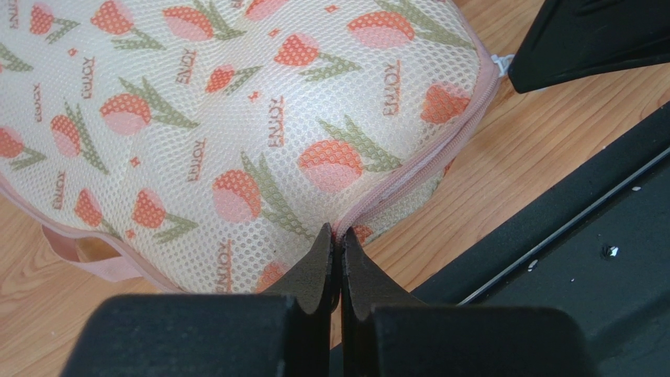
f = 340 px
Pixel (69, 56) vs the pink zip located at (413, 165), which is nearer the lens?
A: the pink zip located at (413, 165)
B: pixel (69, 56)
A
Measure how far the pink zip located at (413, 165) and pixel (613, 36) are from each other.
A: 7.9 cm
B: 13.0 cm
A
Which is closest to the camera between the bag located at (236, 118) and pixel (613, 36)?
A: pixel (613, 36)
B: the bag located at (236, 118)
A
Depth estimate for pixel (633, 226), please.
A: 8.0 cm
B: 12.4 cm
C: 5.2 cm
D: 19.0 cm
D
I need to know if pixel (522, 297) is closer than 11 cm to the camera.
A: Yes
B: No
B
